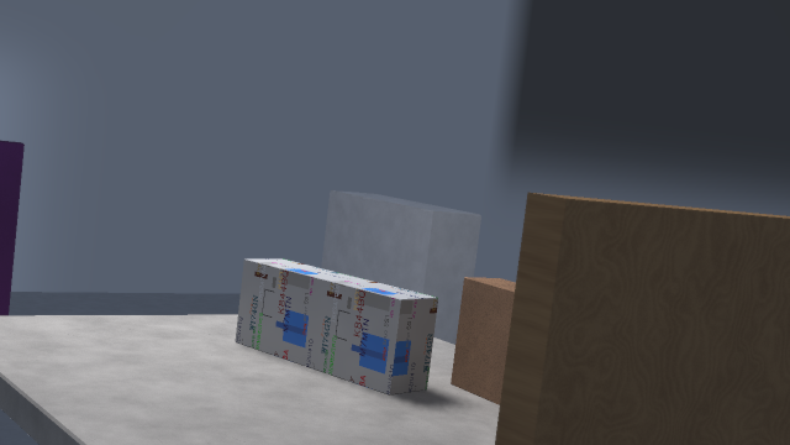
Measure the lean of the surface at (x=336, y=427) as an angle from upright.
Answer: 90°
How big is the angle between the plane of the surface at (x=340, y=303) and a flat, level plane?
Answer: 90°
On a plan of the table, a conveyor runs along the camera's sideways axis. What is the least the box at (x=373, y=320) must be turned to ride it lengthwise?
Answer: 42°
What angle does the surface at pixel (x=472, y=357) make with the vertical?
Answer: 0°
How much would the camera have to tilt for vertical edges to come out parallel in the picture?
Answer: 5°
